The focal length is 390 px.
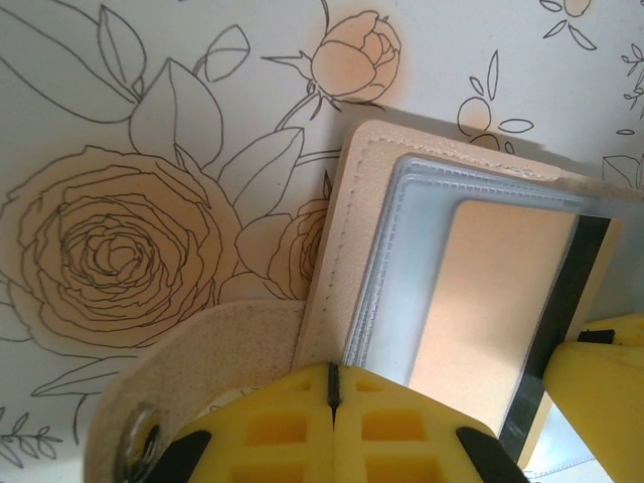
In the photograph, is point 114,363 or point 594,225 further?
point 594,225

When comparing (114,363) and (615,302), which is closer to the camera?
(114,363)

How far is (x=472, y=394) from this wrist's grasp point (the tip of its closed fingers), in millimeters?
46

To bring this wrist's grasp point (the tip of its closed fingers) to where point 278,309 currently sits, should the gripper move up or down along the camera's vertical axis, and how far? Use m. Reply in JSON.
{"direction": "up", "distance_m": 0.020}

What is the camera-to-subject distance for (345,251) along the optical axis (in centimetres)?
8.4

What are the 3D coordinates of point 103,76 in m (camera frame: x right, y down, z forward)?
(-0.035, -0.026, 0.061)

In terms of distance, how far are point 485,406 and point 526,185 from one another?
0.066m

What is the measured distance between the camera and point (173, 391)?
80mm

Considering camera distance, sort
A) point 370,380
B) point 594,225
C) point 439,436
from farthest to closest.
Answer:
point 594,225 → point 370,380 → point 439,436

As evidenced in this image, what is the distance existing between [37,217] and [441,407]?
7.6 cm

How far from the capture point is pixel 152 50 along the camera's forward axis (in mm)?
63

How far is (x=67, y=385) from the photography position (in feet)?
0.245

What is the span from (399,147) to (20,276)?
0.073m

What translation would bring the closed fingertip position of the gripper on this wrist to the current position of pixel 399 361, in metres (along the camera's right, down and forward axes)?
(0.017, -0.004, 0.005)

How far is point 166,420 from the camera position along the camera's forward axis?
79 mm

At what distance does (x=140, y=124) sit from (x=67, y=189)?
16 millimetres

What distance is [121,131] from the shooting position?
6.5 centimetres

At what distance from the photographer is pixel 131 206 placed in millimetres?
69

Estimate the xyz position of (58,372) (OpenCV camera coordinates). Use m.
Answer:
(-0.050, 0.025, 0.073)

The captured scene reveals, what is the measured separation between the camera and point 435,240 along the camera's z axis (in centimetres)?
9.1

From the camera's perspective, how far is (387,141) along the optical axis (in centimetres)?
7.9

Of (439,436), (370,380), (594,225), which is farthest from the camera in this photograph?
(594,225)

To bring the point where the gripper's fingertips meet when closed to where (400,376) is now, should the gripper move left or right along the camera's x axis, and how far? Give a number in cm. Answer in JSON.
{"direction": "right", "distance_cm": 1.8}

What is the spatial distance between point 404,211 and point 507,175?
0.094 feet

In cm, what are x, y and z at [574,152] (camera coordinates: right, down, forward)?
(6.8, -2.4, 10.5)

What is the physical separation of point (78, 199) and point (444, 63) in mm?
75

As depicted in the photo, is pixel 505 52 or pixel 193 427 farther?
pixel 505 52
